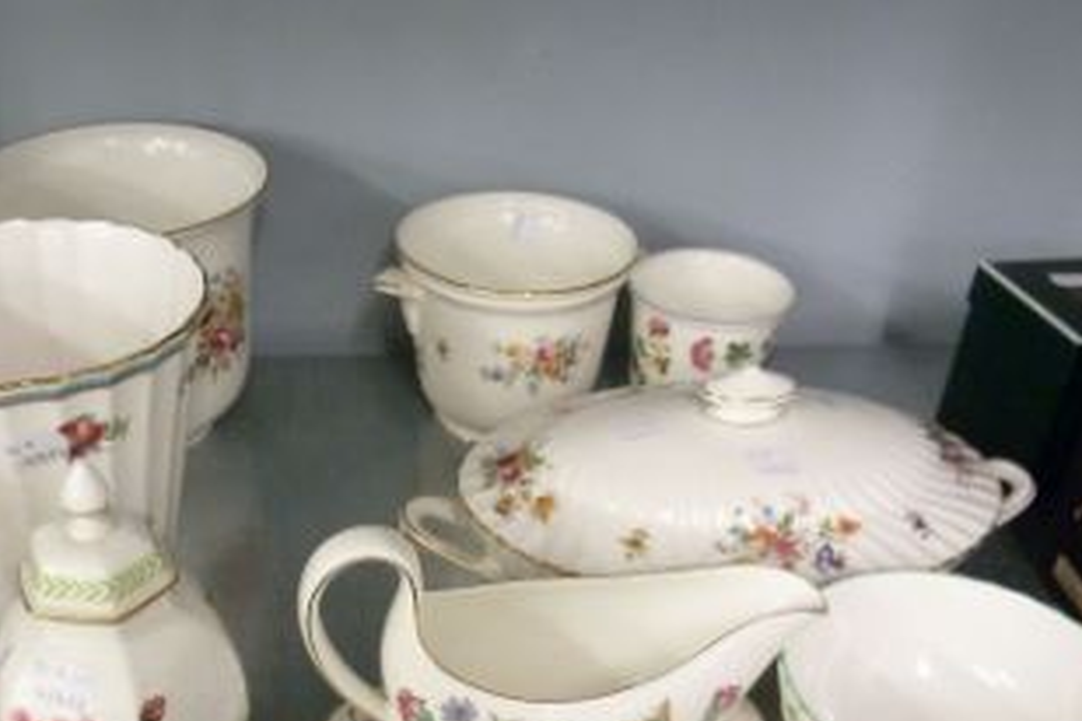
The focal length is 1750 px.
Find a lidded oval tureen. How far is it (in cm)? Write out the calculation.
Position in the image: (730, 481)
Opposite edges: (421, 502), (1031, 488)
Apparent size = sqrt((1031 - 421)**2 + (502 - 488)**2) = 610 px
Physical size ~ 28.0 cm
Distance from the camera = focal length * physical size / apparent size = 1750 * 28.0 / 610 = 80.3 cm
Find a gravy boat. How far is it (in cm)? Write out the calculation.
Position in the image: (558, 666)
Opposite edges: (313, 659), (824, 603)
Apparent size = sqrt((824 - 313)**2 + (659 - 603)**2) = 514 px
Physical size ~ 21.2 cm
Distance from the camera = focal length * physical size / apparent size = 1750 * 21.2 / 514 = 72.2 cm
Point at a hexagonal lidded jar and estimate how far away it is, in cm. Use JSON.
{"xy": [113, 694], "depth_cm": 64.0}
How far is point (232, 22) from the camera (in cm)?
94.5
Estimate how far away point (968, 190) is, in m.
1.03
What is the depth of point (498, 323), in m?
0.89
